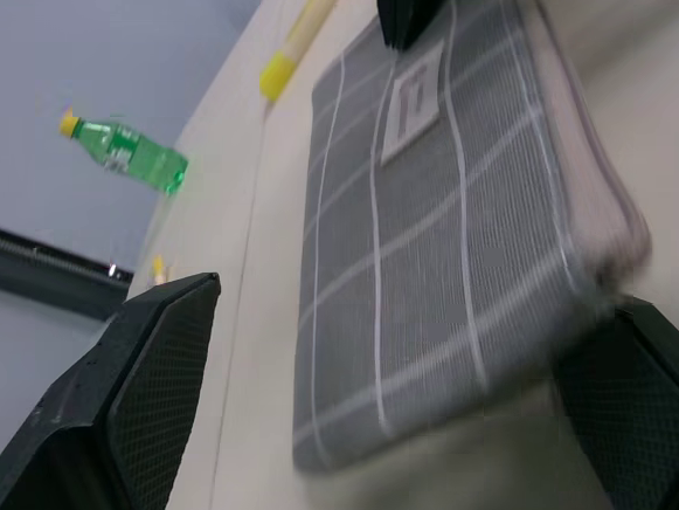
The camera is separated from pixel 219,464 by 22 cm.
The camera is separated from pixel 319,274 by 16 cm.
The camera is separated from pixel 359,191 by 15 cm.
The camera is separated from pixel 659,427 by 7 cm.
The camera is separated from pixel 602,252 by 7 cm.
